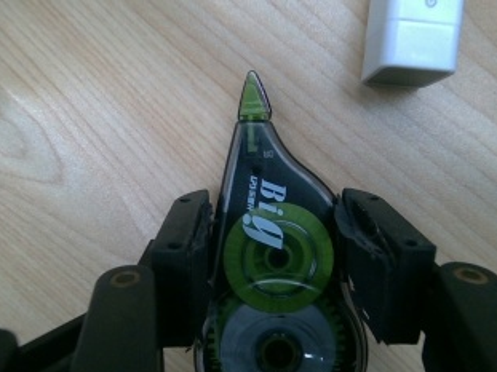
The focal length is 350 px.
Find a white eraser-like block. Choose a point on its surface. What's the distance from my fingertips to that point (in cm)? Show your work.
Where the fingertips would meet: pixel (273, 211), depth ≈ 11.2 cm
White eraser-like block: pixel (413, 40), depth ≈ 8.8 cm
Forward = object depth - fingertip depth = 8.8 - 11.2 = -2.4 cm
Right of the fingertips ≈ 3.4 cm
Down from the fingertips ≈ -4.5 cm
Total distance = √(forward² + right² + down²) = √((-2.4)² + 3.4² + (-4.5)²) = 6.1 cm
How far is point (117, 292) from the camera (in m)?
0.062
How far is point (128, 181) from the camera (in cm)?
10.9
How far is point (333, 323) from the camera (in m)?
0.081
